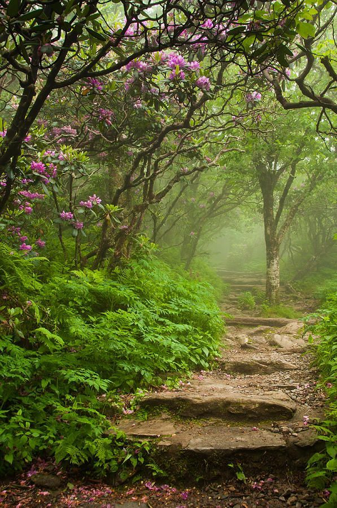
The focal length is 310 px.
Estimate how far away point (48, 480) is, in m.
2.625
